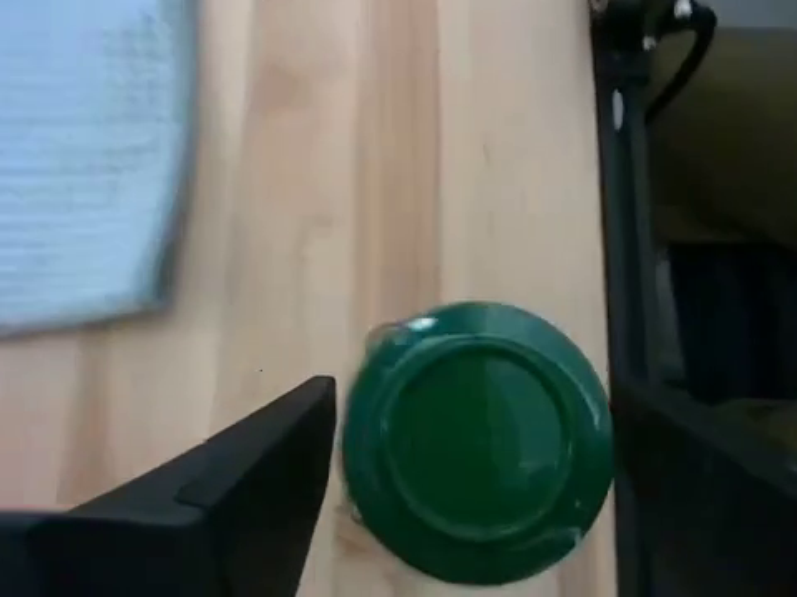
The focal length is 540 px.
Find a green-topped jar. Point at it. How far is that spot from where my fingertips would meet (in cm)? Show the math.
Where the fingertips would meet: at (476, 397), depth: about 11.0 cm
Green-topped jar: at (475, 440), depth: about 8.6 cm
Ahead = object depth - fingertip depth = 8.6 - 11.0 = -2.4 cm
Right of the fingertips: about -0.2 cm
Down from the fingertips: about 0.3 cm
Distance = sqrt(ahead^2 + right^2 + down^2) = sqrt((-2.4)^2 + (-0.2)^2 + 0.3^2) = 2.4 cm
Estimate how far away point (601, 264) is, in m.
0.210
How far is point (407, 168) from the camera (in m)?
0.210
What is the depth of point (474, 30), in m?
0.226
